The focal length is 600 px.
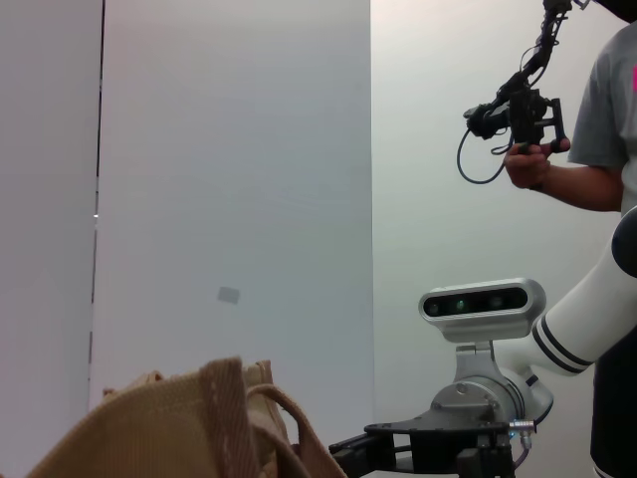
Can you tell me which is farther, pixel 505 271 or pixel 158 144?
pixel 505 271

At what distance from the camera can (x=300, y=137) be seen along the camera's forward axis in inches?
33.99

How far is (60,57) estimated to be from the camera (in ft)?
2.747

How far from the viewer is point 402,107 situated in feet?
7.546

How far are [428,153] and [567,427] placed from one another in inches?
40.91

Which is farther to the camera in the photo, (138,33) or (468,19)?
(468,19)

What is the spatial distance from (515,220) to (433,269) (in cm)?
33.4

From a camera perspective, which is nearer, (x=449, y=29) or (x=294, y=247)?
(x=294, y=247)

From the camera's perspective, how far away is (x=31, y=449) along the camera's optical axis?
773 mm

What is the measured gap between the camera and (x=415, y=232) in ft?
7.301

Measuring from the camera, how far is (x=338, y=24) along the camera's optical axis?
0.869 m

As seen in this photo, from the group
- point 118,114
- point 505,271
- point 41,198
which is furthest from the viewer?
point 505,271

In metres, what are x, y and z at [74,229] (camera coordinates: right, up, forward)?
(-0.334, 0.017, 0.859)

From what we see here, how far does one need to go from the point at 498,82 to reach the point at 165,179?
1.703 m

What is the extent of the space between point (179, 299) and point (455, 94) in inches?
67.04

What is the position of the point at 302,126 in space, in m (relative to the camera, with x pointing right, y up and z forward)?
(-0.014, 0.164, 0.864)

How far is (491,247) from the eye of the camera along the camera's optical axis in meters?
2.171

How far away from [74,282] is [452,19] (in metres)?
1.918

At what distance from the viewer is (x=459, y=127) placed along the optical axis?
2.252m

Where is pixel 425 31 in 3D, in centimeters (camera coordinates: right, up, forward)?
(43.2, 80.1, 232.4)

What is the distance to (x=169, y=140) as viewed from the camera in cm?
89.5

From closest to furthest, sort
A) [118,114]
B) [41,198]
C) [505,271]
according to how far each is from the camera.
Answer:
[41,198]
[118,114]
[505,271]

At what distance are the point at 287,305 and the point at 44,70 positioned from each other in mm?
449
